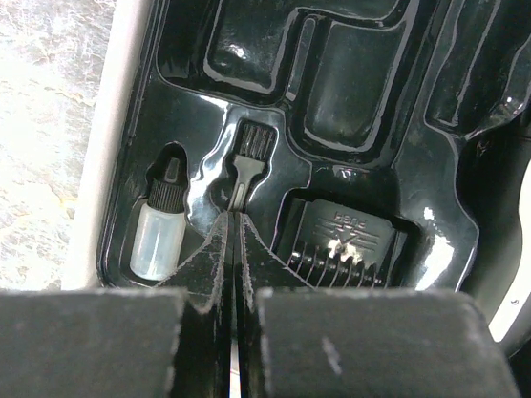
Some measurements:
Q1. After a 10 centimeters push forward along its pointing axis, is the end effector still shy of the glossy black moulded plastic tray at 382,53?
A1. no

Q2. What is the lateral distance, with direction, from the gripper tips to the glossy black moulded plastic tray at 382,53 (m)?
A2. 0.07 meters to the right or so.

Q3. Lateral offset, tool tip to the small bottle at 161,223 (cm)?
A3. 3 centimeters to the left, roughly.

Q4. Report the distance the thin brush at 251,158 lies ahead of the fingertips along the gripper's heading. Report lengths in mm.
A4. Still 17 millimeters.

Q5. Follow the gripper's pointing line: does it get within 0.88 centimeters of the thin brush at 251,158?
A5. no

